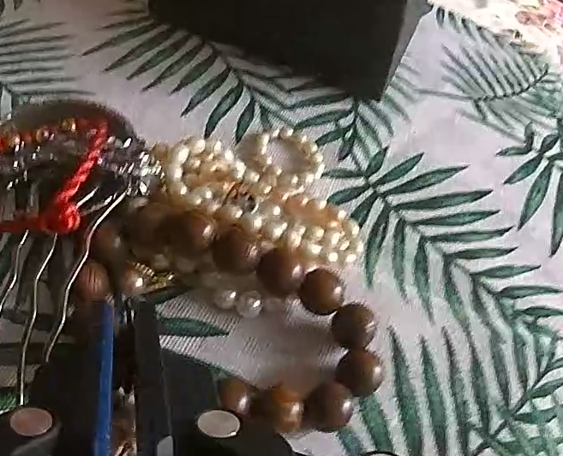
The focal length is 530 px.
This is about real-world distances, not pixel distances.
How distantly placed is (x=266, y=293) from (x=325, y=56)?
0.12 meters

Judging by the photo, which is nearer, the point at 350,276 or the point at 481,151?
the point at 350,276

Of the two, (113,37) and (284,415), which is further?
(113,37)

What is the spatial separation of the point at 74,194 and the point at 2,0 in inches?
7.52

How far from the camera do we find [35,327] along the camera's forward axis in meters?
0.14

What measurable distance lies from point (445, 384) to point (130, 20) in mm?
225

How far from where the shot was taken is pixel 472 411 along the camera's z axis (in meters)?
0.15

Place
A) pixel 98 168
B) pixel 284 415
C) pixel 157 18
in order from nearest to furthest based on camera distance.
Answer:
pixel 284 415 → pixel 98 168 → pixel 157 18

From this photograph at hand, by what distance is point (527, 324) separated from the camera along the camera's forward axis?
0.572 feet

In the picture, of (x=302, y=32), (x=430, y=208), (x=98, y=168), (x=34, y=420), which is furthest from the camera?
(x=302, y=32)

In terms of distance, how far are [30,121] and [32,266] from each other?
60 millimetres

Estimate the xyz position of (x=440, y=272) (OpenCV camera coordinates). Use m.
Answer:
(0.057, 0.016, 0.181)

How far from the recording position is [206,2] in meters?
0.23

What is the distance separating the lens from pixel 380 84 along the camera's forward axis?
0.23m

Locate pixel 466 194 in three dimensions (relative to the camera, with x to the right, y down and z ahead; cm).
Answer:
(7.8, -1.2, 21.0)

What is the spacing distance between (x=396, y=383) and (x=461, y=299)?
0.138ft

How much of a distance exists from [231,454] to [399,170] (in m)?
0.16

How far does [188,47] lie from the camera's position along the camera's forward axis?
0.24 meters

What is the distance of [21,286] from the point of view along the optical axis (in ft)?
0.48

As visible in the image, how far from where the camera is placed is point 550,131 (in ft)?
0.84

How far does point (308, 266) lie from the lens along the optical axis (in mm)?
154

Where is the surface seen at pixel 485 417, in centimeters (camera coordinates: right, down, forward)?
(6.7, 5.8, 15.0)
